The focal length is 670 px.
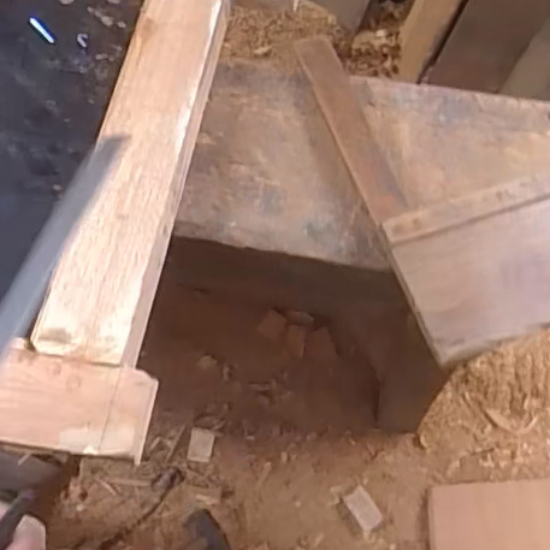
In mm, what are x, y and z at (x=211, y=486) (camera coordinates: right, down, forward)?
(-97, 326, 1053)

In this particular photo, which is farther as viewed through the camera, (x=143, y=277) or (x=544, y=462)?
(x=544, y=462)

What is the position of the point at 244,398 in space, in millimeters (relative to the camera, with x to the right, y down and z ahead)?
(-48, 199, 1090)

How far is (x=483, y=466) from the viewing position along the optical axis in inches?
40.14

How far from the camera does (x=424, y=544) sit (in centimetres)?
99.9

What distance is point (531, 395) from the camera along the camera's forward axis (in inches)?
39.83

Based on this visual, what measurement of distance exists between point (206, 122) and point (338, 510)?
2.244 feet

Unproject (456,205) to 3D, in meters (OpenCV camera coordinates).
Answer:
(0.141, -0.054, 0.511)

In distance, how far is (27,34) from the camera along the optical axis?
582 mm

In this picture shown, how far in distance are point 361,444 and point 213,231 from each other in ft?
2.01

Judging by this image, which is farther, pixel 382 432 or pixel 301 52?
pixel 382 432

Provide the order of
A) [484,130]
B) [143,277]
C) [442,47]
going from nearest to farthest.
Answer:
[143,277], [484,130], [442,47]

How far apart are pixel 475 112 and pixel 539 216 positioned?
0.402 ft

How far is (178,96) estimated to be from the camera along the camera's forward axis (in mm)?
540

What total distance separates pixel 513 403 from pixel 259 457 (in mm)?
401

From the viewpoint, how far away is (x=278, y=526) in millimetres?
1032

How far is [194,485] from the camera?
105.6 cm

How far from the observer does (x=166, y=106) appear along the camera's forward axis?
21.21 inches

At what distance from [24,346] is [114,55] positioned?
0.854 feet

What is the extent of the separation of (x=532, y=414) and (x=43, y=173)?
0.81 meters

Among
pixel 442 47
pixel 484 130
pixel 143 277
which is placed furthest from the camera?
pixel 442 47

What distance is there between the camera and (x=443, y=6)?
98.6 centimetres

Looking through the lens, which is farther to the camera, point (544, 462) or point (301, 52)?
point (544, 462)
